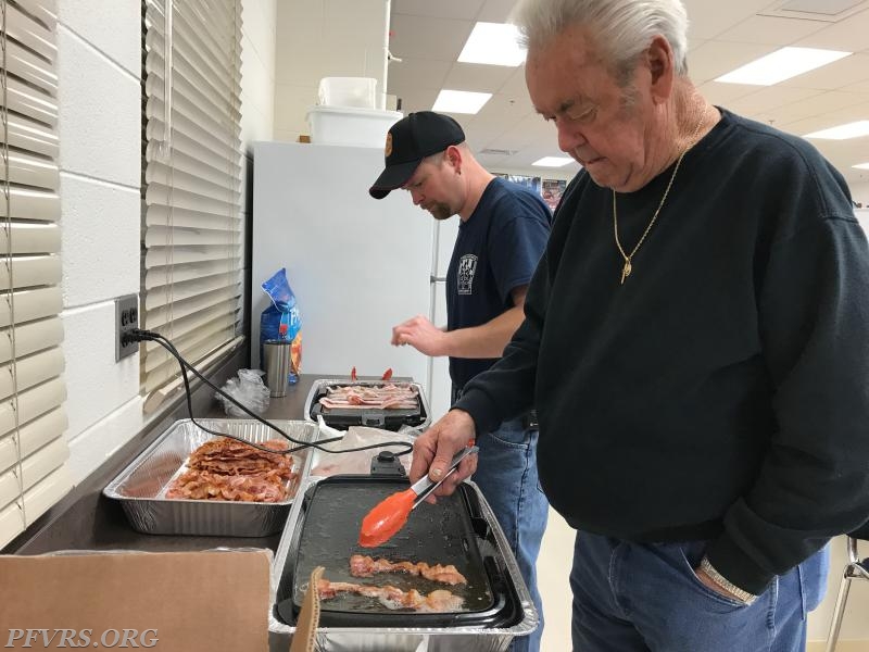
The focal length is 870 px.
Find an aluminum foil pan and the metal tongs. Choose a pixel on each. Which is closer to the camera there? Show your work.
Aluminum foil pan: at (202, 512), depth ≈ 144.8 cm
Metal tongs: at (402, 505), depth ≈ 130.7 cm
Comparison: 130.7 < 144.8
Answer: metal tongs
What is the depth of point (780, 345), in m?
1.151
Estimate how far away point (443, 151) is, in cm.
209.0
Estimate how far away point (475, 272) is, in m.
2.051
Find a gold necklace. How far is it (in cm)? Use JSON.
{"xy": [654, 217], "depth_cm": 128.9}
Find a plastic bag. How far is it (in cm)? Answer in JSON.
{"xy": [282, 321], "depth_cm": 258.2}
